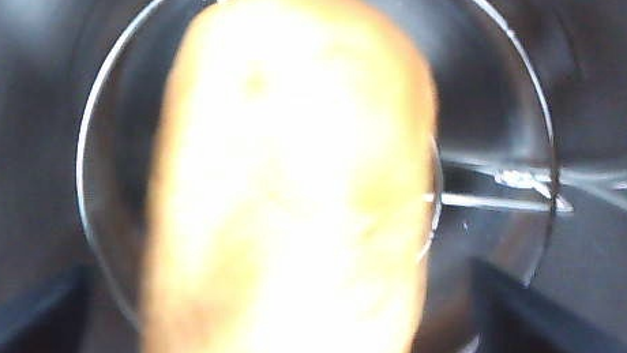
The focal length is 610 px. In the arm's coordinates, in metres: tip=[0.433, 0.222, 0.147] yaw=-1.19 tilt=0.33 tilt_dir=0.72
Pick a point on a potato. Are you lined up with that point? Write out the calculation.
Potato: at (289, 220)
Spot straight below the gripper: (284, 282)
Gap right in the picture ≈ 0.003 m
Gap up in the picture ≈ 0.017 m
Picture right, in the arm's axes = (cos(yaw), sin(yaw)) = (cos(-1.19), sin(-1.19)) = (0.372, -0.928)
Picture up, in the arm's axes = (-sin(yaw), cos(yaw)) = (0.928, 0.372)
Move = gap right × picture right + gap up × picture up = 0.003 × (0.372, -0.928) + 0.017 × (0.928, 0.372) = (0.017, 0.004) m
Goal = tip + move = (0.433, 0.222) + (0.017, 0.004) = (0.450, 0.226) m
Length of the move = √(0.017² + 0.004²) = 0.017 m
Lined up (within 0.02 m)? 0.017 < 0.02, so yes
